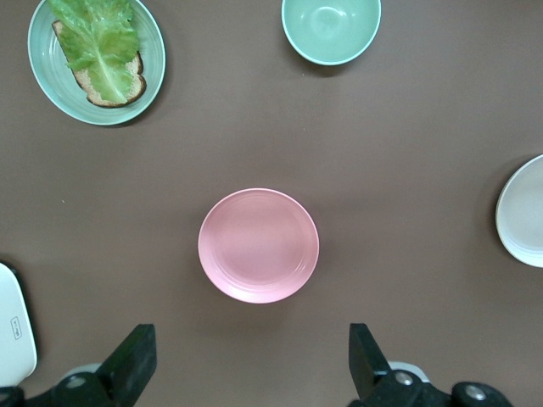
(1) How wide is the pink plate at (259, 237) from the gripper's point of view in inches? Round it. Answer in JSON.
Solution: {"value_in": 8}
(2) Kindly provide the distance between the pink plate at (259, 237) and the blue plate at (55, 78). Measure in inches. Round it. Answer in JSON.
Solution: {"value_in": 16}
(3) What's the camera's distance to the blue plate at (55, 78) in inches? Round it. Answer in JSON.
Solution: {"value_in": 20}
